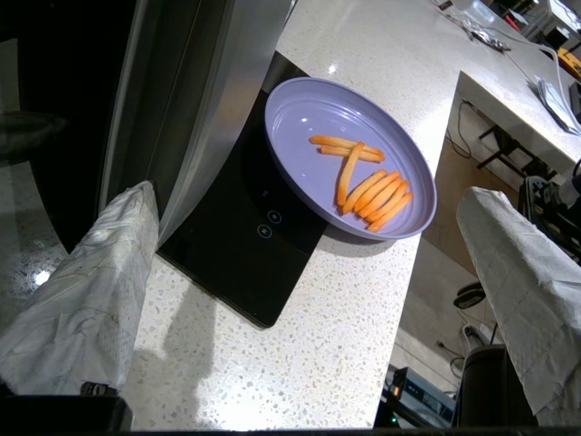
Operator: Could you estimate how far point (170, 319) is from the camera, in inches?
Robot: around 9.8 in
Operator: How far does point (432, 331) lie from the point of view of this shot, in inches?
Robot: around 58.1 in
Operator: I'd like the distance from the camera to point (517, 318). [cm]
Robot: around 9.9 cm
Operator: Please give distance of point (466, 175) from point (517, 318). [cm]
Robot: around 234.3 cm
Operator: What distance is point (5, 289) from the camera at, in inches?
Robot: around 8.5 in
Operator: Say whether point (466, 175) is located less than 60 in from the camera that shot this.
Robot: nope
